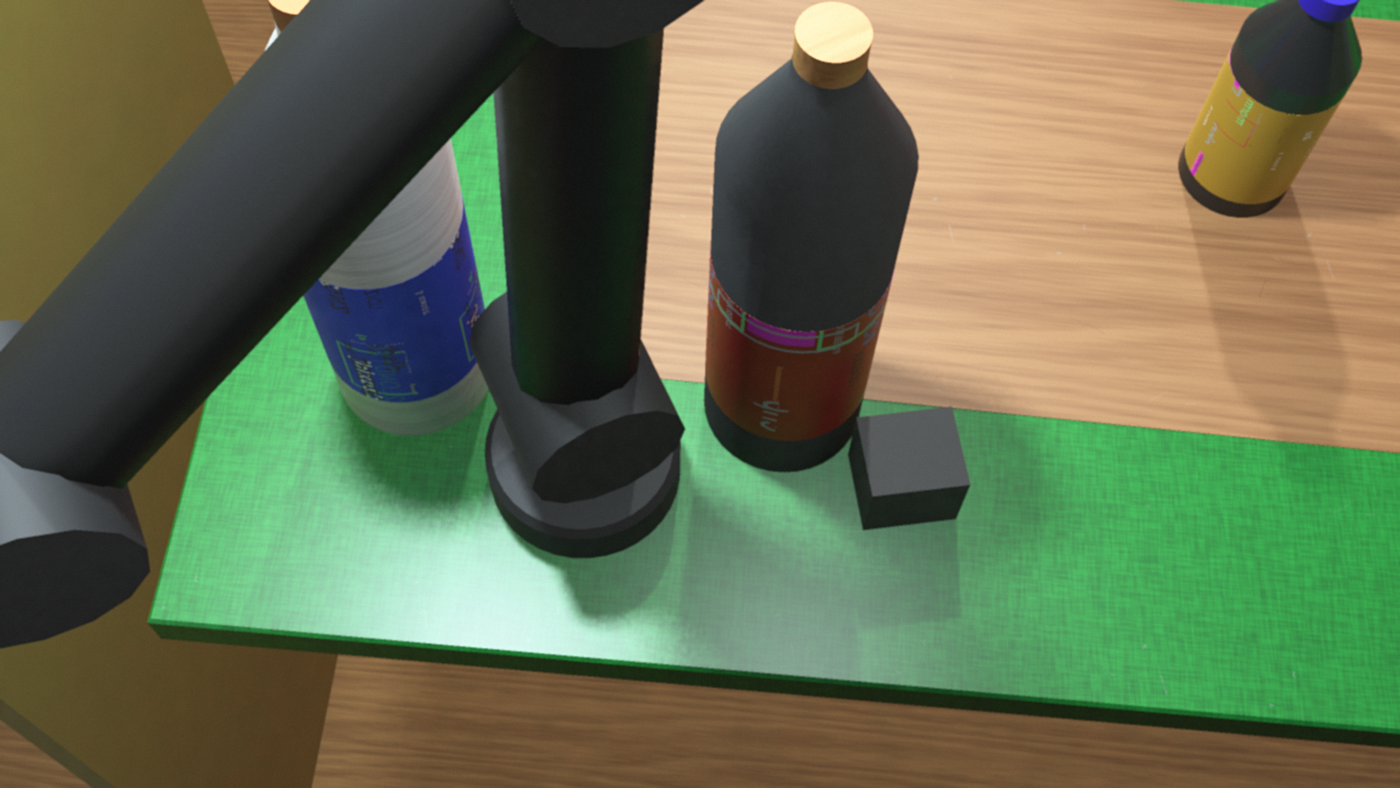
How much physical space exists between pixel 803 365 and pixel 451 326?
0.18m

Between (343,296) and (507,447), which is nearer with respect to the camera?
(343,296)

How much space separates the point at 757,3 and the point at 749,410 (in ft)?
1.10

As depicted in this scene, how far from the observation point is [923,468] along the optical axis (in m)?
0.81

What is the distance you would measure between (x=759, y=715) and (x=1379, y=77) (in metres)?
1.01

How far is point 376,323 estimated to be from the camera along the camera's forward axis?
75.8 cm

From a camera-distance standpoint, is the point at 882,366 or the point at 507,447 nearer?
the point at 507,447

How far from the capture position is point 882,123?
2.100ft

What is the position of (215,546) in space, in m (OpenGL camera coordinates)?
(-0.258, -0.081, -0.835)

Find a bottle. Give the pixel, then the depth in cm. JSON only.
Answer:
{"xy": [804, 246], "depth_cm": 66.0}

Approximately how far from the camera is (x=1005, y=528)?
848 mm

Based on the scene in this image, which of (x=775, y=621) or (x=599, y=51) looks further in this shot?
(x=775, y=621)

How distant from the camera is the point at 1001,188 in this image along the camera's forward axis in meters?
0.95

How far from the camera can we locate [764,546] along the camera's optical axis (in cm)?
84.1

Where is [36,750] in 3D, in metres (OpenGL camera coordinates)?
(-0.727, -0.391, -1.719)

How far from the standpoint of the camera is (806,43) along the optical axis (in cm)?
60.2

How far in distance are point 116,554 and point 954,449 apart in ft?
1.44

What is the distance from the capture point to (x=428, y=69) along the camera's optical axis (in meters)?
0.47
